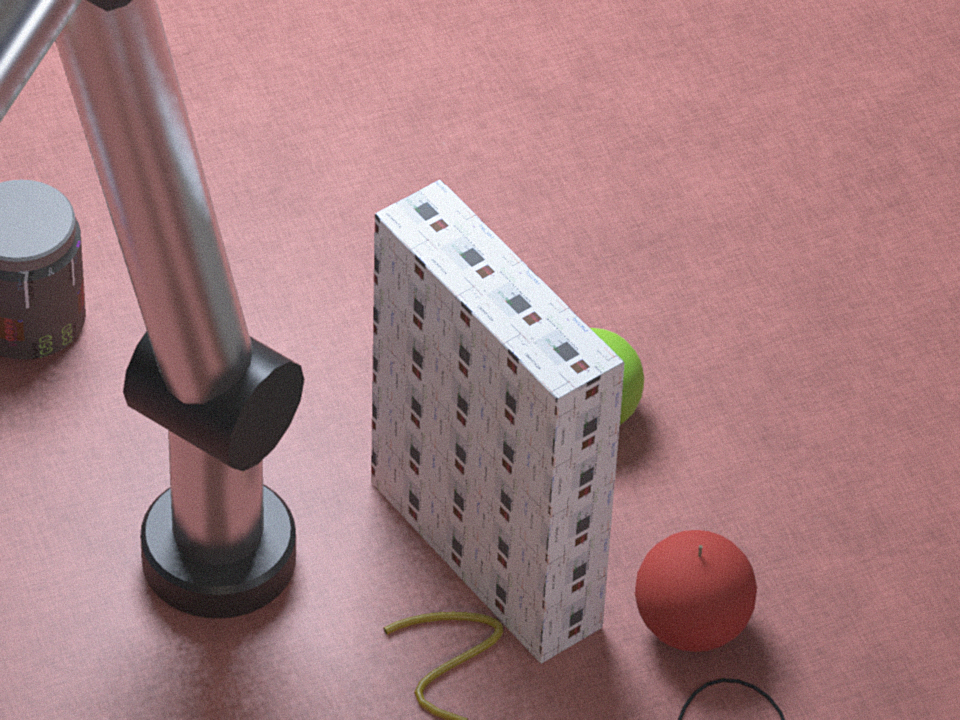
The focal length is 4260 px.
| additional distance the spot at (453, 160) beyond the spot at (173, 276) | 58 centimeters |
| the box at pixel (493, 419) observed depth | 283 centimeters |
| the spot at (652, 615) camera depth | 292 centimeters |
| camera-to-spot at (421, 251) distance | 281 centimeters |
